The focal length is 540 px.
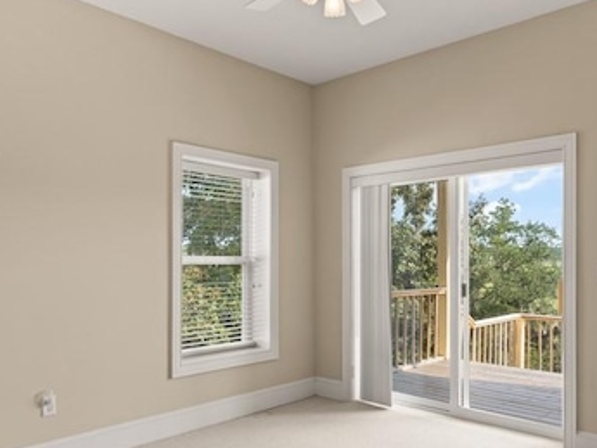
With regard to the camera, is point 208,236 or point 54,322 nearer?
point 54,322

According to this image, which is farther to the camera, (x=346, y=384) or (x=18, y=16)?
(x=346, y=384)

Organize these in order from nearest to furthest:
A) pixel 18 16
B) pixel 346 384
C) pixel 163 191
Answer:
pixel 18 16 → pixel 163 191 → pixel 346 384

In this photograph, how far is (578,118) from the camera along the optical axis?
3.38m

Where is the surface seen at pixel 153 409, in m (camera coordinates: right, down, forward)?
(-0.99, 1.27, 3.66)

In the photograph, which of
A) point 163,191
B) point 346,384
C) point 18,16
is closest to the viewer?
point 18,16

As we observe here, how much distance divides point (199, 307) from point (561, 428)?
8.94 feet

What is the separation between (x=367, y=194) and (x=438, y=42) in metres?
1.31

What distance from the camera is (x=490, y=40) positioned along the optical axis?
3.83 m

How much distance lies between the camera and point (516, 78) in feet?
12.1

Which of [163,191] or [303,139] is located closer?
[163,191]

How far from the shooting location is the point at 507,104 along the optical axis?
3717 mm

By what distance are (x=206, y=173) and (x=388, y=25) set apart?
5.55ft

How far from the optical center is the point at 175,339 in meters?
3.81

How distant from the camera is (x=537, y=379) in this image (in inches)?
177

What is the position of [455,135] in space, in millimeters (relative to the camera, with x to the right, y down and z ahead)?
(1158, -638, 3988)

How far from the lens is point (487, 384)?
4646 mm

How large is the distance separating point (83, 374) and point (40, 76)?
1.78 m

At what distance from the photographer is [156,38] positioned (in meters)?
3.88

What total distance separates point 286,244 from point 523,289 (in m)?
1.95

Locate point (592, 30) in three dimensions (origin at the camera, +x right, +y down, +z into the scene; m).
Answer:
(1.80, -1.18, 3.35)

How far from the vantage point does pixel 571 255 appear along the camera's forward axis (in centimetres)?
333

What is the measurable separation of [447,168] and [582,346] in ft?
5.11
